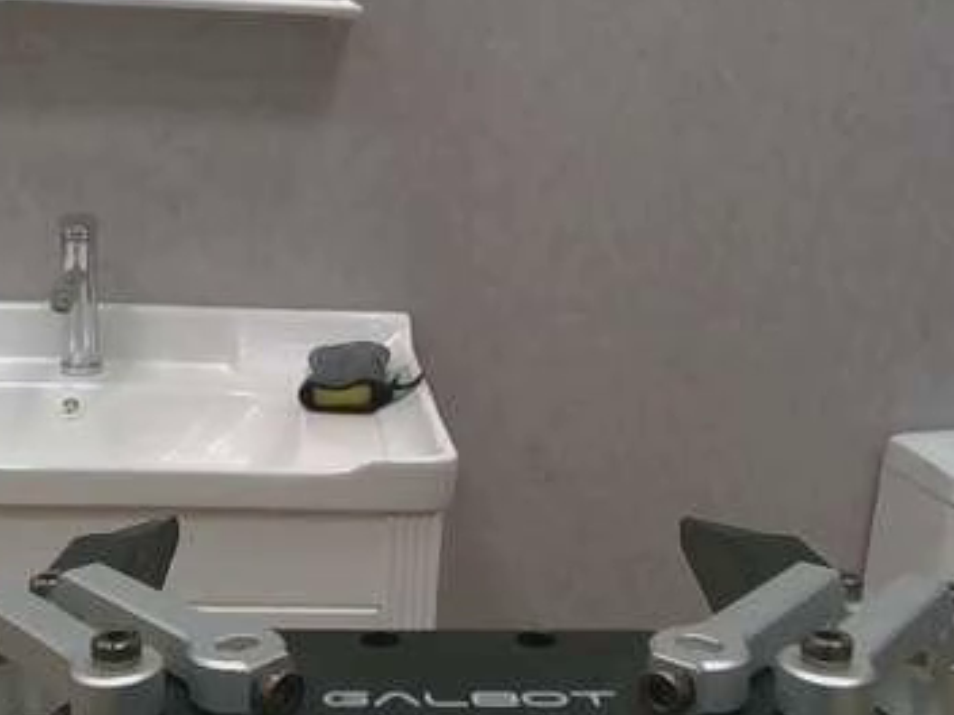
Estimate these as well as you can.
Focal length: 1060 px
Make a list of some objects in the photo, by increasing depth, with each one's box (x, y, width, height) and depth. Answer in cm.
- black tape measure: [298, 341, 125, 73], 116.6 cm
- silver faucet: [49, 214, 54, 162], 125.4 cm

